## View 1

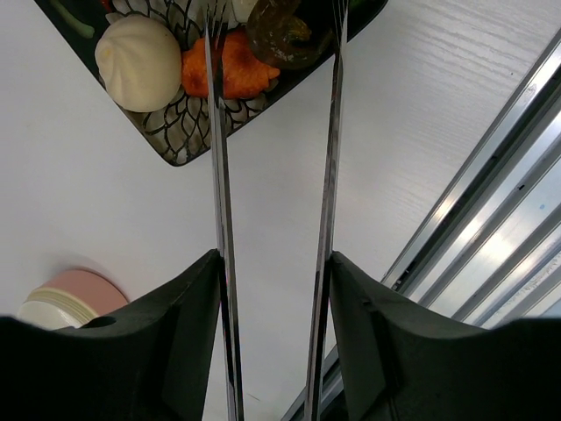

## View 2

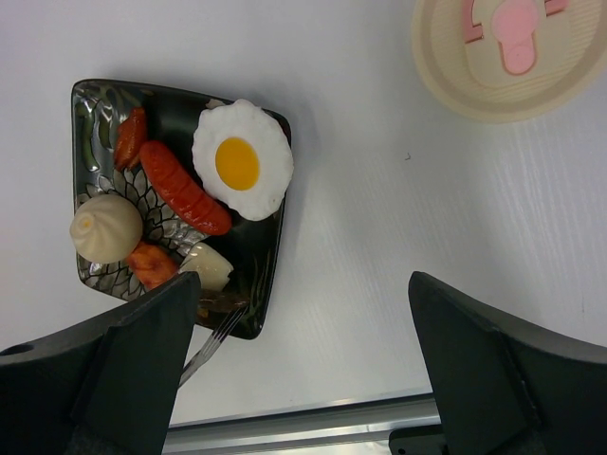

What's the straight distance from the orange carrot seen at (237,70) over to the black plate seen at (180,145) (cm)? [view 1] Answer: The distance is about 7.5 centimetres.
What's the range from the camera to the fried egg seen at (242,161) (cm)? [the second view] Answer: The camera is 27.1 centimetres from the fried egg seen at (242,161).
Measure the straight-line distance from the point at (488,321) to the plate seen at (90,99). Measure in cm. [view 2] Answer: 32.5 centimetres
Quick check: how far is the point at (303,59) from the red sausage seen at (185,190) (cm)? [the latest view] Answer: About 13.1 centimetres, straight-line.
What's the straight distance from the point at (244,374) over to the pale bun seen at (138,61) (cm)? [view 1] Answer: Looks like 33.7 centimetres.
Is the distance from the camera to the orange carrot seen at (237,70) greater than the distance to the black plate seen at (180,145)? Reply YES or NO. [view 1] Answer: NO.
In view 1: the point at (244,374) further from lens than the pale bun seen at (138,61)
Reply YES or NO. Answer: YES.
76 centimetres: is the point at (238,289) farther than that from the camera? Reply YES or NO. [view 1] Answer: NO.
